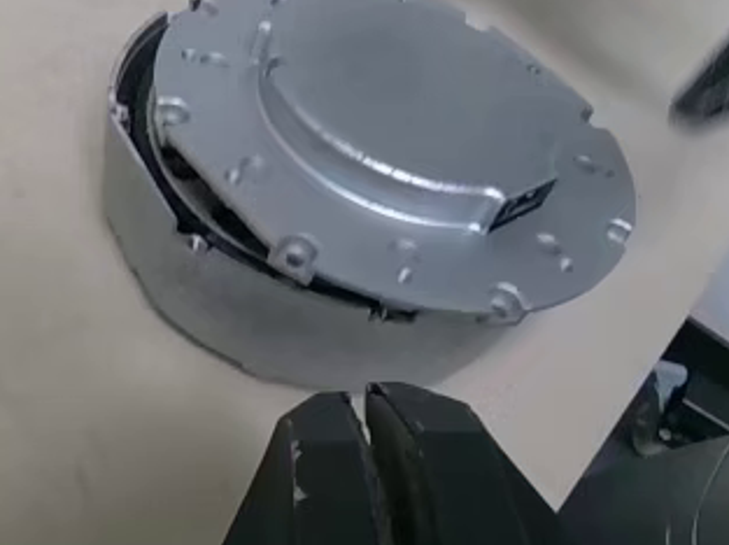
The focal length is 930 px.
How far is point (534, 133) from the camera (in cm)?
16.3
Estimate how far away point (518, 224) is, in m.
0.155
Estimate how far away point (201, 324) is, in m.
0.159
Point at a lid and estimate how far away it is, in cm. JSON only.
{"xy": [380, 150], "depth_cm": 14.8}
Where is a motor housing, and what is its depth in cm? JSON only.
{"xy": [208, 269], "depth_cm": 14.8}
